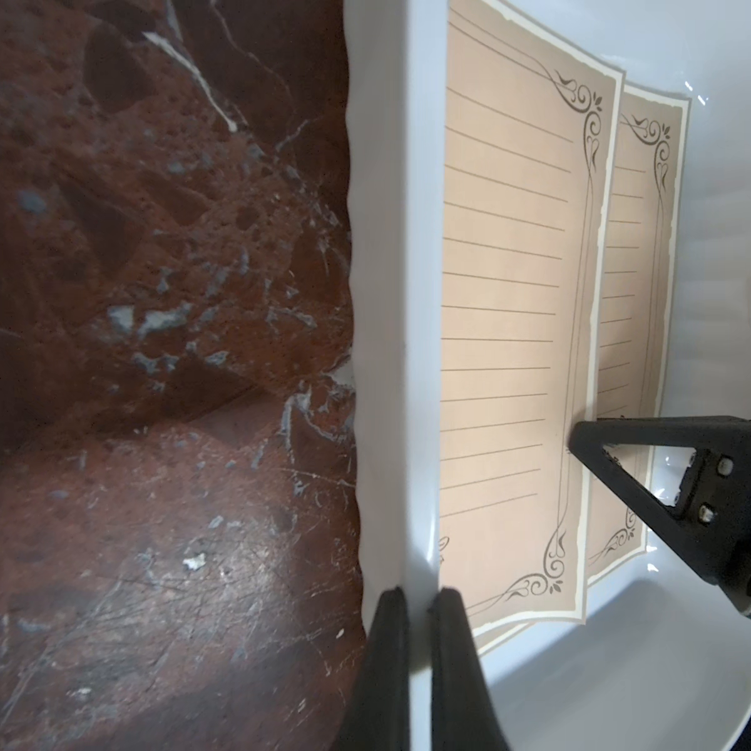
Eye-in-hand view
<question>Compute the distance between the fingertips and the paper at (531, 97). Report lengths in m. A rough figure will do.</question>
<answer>0.18m</answer>
